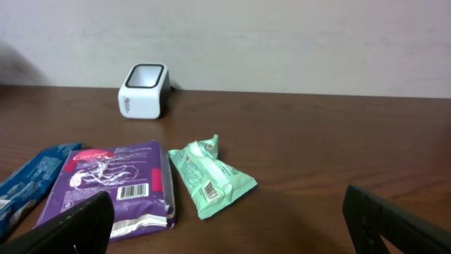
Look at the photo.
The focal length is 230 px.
| the white label @ (x=132, y=191) left-right relation to gripper | left |
| remaining end effector advance to the purple pack @ (x=125, y=170) (centimetres) | 15 |
| fingers to the green packet @ (x=216, y=183) forward along the gripper's pointing direction (centimetres) | 16 |
| the purple pack @ (x=125, y=170) sideways distance from gripper (centimetres; count left as positive) | 12 |
